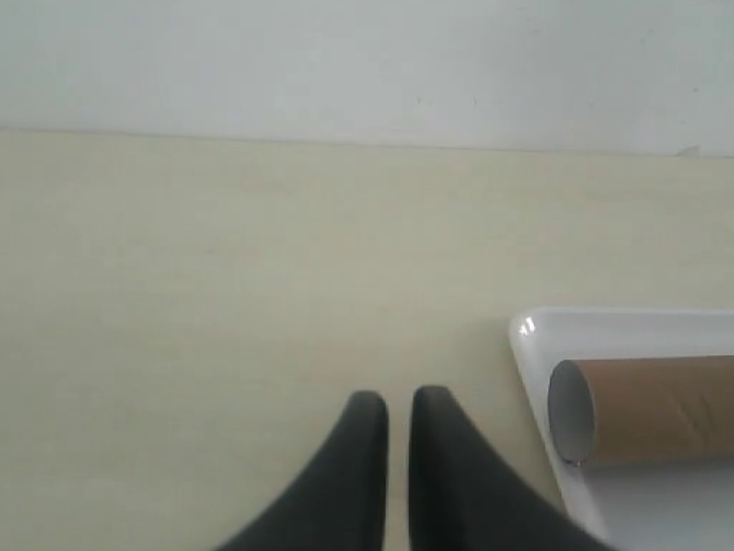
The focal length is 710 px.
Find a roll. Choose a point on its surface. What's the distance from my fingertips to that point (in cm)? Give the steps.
Where the fingertips would meet: at (408, 471), depth ≈ 12.0 cm
Roll: at (621, 412), depth ≈ 32.4 cm
Ahead = object depth − fingertip depth = 32.4 − 12.0 = 20.4 cm
Right of the fingertips ≈ 9.9 cm
Down from the fingertips ≈ 2.7 cm
Total distance = √(ahead² + right² + down²) = √(20.4² + 9.9² + 2.7²) = 22.8 cm
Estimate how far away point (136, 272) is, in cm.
47.5
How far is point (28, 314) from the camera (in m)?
0.431
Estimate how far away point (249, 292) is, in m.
0.464
